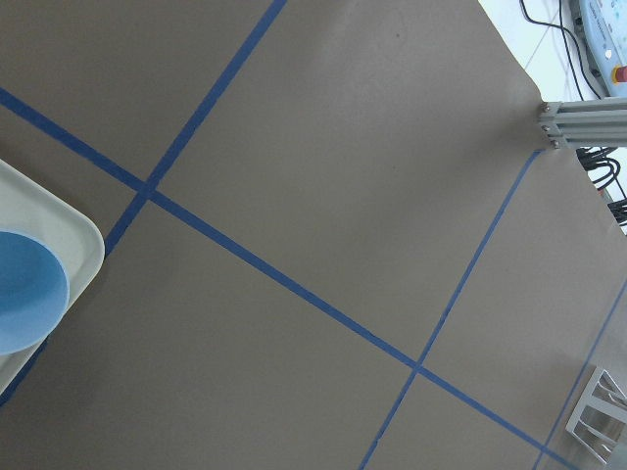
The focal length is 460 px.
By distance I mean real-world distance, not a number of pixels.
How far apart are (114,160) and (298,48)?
0.646ft

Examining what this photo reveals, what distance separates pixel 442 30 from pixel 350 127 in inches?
6.57

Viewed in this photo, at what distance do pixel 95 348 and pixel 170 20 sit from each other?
0.277 m

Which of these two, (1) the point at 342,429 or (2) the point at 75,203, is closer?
(2) the point at 75,203

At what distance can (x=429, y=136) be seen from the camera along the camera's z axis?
0.532m

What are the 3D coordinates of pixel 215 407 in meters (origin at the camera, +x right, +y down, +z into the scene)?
(-0.097, 0.167, 0.446)

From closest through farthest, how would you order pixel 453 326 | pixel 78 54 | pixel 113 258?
pixel 78 54
pixel 113 258
pixel 453 326

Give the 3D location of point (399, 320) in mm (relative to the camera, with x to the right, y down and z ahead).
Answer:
(104, 101, 556)

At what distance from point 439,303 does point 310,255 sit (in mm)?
212

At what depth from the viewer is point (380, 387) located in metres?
0.559

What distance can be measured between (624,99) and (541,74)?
10.20 inches

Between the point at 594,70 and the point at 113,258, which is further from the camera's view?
the point at 594,70

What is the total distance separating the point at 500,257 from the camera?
0.638 m

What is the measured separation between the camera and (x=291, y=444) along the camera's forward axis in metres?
0.501

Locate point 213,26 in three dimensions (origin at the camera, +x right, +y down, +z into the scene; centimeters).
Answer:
(-8.6, -17.9, 38.6)

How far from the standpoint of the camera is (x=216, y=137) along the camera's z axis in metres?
0.402

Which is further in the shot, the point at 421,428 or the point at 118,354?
the point at 421,428

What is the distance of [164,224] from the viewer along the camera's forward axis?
0.392 metres

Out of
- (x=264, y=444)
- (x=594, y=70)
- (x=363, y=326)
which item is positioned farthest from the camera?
(x=594, y=70)

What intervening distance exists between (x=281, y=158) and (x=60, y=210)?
19.5cm

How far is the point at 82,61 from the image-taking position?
0.341 metres

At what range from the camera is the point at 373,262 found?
521mm

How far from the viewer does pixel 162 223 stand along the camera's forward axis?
1.281 ft
